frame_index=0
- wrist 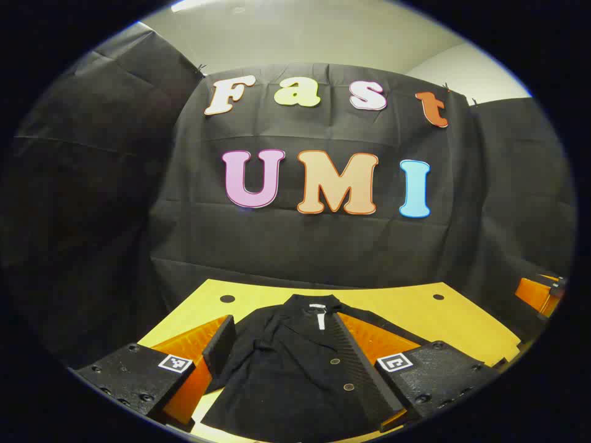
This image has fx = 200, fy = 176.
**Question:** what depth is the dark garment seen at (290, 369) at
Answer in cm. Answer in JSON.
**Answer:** {"estimate_cm": 27.3}

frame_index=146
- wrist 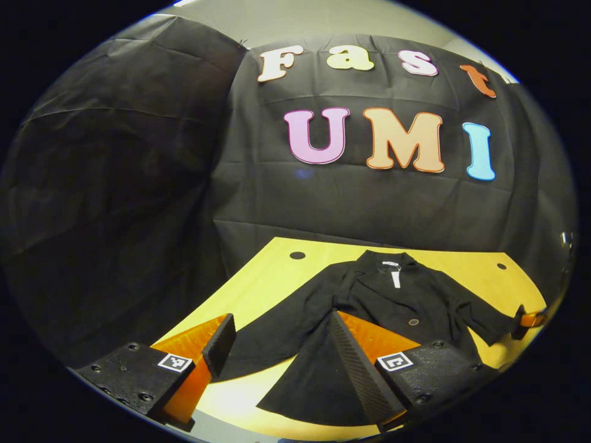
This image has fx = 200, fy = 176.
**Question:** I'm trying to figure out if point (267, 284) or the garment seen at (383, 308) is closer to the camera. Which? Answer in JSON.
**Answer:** {"estimate": "garment seen at (383, 308)"}

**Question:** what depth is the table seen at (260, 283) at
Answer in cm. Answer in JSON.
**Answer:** {"estimate_cm": 45.5}

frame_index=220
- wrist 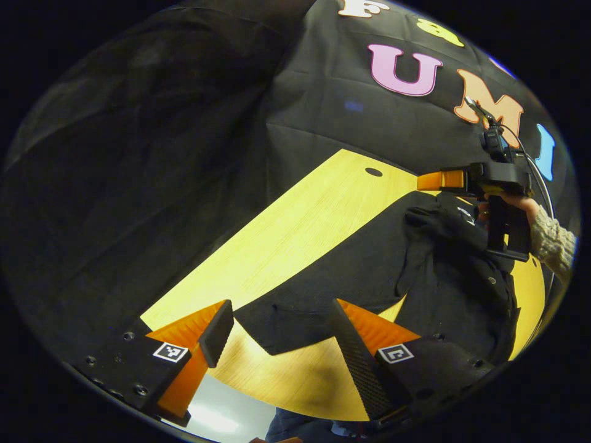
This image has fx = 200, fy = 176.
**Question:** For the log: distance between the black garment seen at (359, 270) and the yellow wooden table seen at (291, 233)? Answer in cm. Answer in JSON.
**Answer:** {"estimate_cm": 10.9}

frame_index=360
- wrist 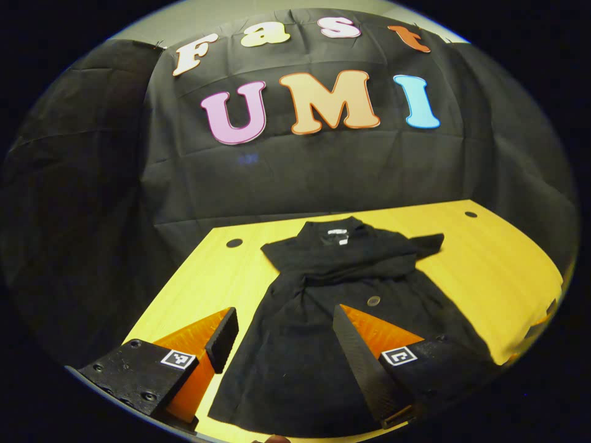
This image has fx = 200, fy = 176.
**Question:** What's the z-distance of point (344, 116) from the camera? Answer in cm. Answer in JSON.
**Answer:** {"estimate_cm": 61.0}

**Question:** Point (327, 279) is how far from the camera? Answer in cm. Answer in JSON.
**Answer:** {"estimate_cm": 30.2}

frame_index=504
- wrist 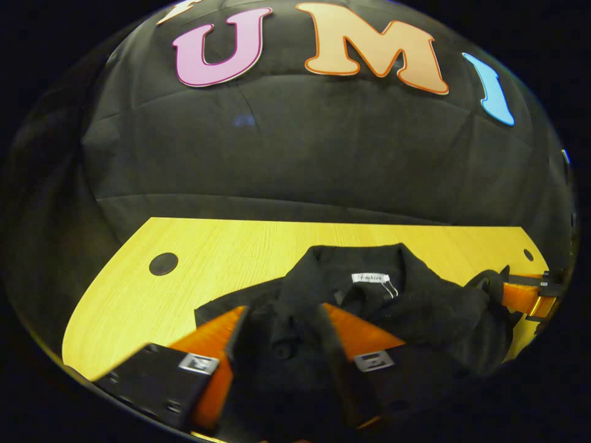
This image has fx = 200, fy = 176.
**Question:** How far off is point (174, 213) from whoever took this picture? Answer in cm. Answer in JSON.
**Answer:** {"estimate_cm": 47.7}

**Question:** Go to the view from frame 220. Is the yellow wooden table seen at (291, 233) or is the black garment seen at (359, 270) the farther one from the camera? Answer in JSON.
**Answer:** {"estimate": "yellow wooden table"}

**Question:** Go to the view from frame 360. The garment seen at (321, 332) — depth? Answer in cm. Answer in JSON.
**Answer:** {"estimate_cm": 21.7}

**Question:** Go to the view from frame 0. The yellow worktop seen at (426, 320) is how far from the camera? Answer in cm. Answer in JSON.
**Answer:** {"estimate_cm": 40.8}

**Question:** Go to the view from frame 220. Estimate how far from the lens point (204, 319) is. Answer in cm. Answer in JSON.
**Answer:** {"estimate_cm": 9.7}

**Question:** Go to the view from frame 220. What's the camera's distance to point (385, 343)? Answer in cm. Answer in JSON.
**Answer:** {"estimate_cm": 7.2}

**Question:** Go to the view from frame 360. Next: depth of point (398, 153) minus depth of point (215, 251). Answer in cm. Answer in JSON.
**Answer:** {"estimate_cm": 14.5}

